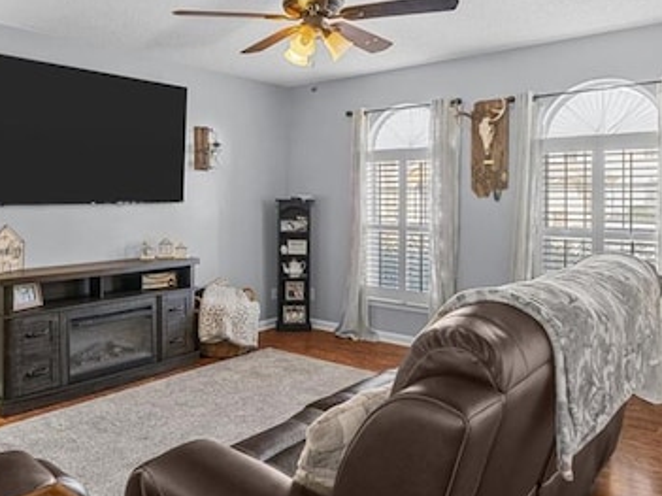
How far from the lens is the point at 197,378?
4388mm

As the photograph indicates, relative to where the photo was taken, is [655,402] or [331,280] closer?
[655,402]

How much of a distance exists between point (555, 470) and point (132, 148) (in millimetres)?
3815

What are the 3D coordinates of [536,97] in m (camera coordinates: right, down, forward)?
(1.58, -1.18, 4.73)

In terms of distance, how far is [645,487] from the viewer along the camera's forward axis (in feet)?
9.92

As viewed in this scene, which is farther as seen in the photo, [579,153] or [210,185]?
[210,185]

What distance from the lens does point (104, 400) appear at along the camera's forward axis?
387cm

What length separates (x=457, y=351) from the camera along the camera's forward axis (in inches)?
53.1

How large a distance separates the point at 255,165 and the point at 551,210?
2.79 m

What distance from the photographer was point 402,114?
18.4 feet

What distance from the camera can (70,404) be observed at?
381 cm

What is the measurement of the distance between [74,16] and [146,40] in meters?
0.68

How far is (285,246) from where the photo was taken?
5.95 meters

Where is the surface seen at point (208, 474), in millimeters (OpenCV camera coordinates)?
(-326, 589, 1572)

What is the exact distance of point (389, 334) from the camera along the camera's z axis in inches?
225

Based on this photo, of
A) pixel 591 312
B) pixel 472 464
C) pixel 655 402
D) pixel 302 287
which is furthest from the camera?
pixel 302 287

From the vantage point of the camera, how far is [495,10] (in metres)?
3.82

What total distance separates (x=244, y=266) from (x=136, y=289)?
1.50 meters

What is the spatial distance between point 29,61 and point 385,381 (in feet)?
11.0

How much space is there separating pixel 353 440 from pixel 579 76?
4.08 meters

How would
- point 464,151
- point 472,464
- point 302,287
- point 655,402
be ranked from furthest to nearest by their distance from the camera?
point 302,287, point 464,151, point 655,402, point 472,464

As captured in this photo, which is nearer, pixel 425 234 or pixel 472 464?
pixel 472 464

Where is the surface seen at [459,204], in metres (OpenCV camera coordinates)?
(1.08, -0.38, 5.19)
